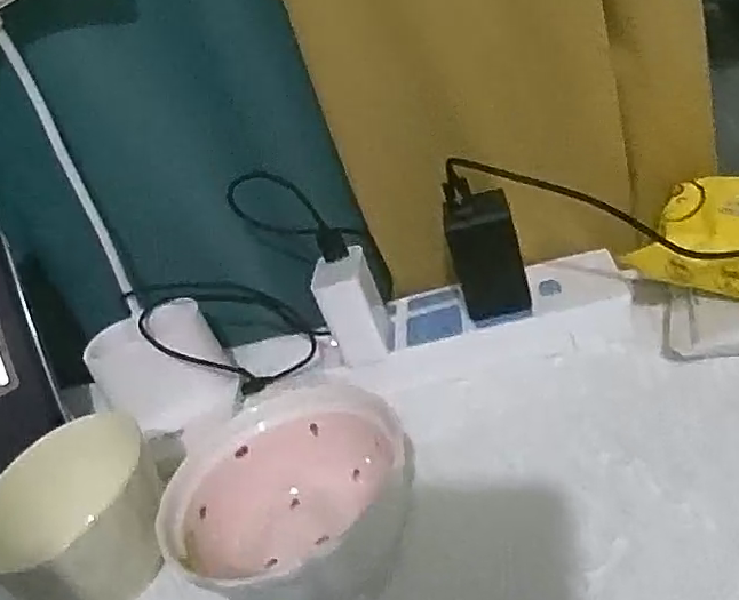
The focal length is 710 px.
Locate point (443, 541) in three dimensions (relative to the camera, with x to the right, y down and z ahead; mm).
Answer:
(33, 110, 307)

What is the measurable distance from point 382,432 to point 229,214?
0.22 metres

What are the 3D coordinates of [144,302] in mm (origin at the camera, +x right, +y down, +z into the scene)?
(-157, -4, 477)

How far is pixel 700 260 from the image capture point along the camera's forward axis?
32.3cm

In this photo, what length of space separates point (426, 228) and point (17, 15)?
0.30 metres

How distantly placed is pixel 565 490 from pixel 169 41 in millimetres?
353

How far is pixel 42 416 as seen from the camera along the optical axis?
0.47 m

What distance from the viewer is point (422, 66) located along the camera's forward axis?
0.38 m

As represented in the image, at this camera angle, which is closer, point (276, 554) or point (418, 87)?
point (276, 554)

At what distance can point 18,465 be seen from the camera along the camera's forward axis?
1.243ft

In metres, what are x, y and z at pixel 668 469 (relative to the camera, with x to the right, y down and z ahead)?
(0.136, 0.075, 0.295)

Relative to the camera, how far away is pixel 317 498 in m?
0.35

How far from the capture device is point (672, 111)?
0.38 meters

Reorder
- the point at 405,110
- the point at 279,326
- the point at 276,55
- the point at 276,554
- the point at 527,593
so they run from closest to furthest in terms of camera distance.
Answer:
1. the point at 527,593
2. the point at 276,554
3. the point at 405,110
4. the point at 276,55
5. the point at 279,326

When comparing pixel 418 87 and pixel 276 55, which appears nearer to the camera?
pixel 418 87

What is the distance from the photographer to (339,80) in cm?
39.2

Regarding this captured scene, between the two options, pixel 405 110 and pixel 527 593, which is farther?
pixel 405 110

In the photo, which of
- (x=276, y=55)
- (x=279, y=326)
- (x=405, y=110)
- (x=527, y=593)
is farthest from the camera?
(x=279, y=326)

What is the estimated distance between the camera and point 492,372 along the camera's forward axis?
40.2cm

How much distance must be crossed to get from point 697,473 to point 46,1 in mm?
451

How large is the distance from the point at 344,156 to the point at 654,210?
194 millimetres

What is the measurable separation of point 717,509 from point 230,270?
34.8cm

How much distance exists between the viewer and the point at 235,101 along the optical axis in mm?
444
